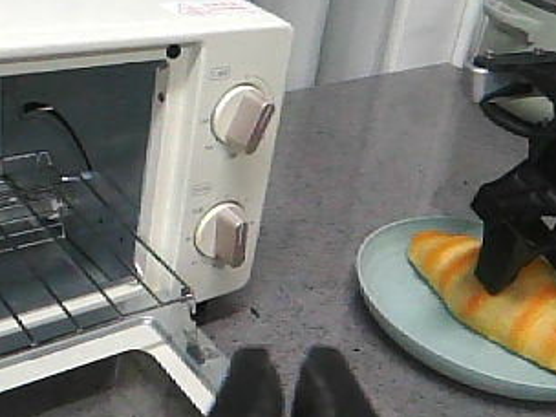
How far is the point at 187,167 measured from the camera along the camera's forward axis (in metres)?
0.482

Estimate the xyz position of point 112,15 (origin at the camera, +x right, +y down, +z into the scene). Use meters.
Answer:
(-0.081, -0.095, 0.438)

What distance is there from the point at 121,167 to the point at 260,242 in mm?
164

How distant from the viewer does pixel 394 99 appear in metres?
0.950

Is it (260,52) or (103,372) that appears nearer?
(260,52)

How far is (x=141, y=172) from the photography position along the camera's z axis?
0.509 m

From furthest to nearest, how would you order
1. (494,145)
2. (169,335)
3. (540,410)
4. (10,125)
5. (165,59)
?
(494,145), (10,125), (540,410), (169,335), (165,59)

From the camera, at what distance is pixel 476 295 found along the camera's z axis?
0.603 meters

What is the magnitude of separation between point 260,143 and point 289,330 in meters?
0.135

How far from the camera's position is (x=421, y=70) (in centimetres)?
104.3

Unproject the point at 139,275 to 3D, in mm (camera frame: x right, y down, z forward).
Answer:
(-79, 38, 519)

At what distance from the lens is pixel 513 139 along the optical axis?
2.969ft

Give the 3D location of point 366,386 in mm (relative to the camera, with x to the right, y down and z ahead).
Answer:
(53, 105, 542)

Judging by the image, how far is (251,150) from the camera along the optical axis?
19.04 inches

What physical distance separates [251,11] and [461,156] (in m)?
0.414

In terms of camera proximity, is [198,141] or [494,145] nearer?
[198,141]

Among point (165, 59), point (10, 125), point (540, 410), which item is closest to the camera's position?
point (165, 59)

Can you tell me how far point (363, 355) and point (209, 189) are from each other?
152 mm

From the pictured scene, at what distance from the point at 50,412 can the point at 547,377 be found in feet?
0.987

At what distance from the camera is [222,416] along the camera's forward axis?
94 mm

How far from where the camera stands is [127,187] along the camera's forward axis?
52.5 centimetres

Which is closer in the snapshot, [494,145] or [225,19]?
[225,19]

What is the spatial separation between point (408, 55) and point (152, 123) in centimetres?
66.0
